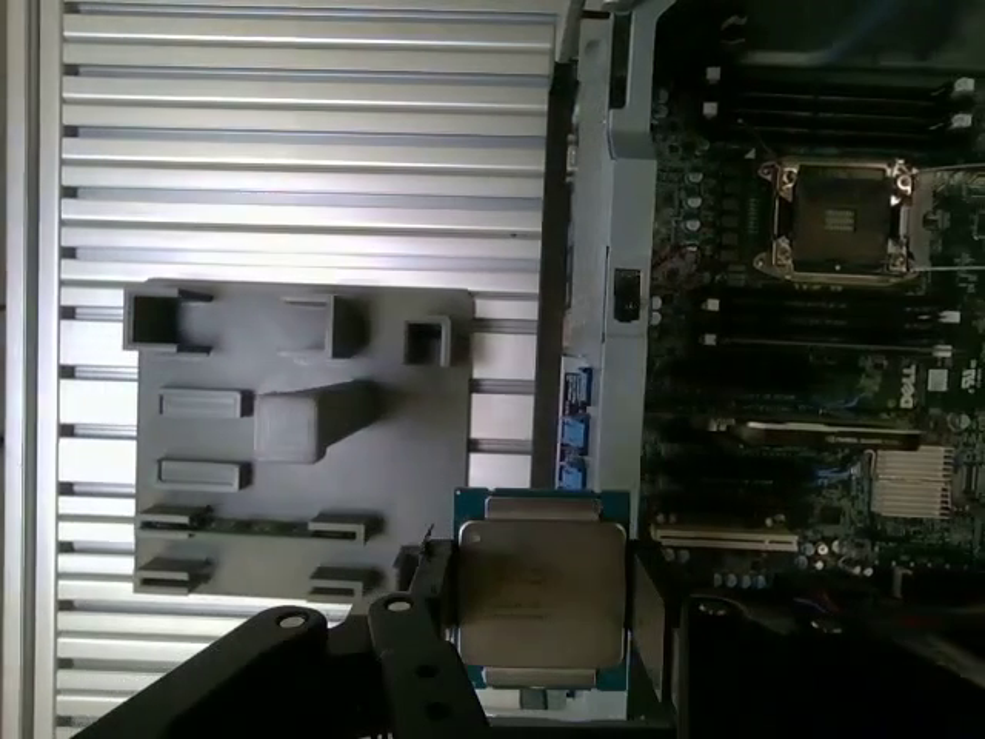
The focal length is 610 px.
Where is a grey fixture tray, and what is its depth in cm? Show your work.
Position in the image: (416, 510)
Edge pixels: (139, 438), (465, 448)
Size in pixels = sqrt((465 - 139)**2 + (448 - 438)**2) = 326 px
Real size ~ 21.5 cm
Distance from the camera = focal length * real size / size in pixels = 610 * 21.5 / 326 = 40.2 cm
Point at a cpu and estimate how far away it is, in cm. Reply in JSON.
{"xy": [539, 591], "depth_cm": 15.5}
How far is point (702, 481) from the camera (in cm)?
37.8
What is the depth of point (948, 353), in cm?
35.3
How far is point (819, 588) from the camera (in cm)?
36.4
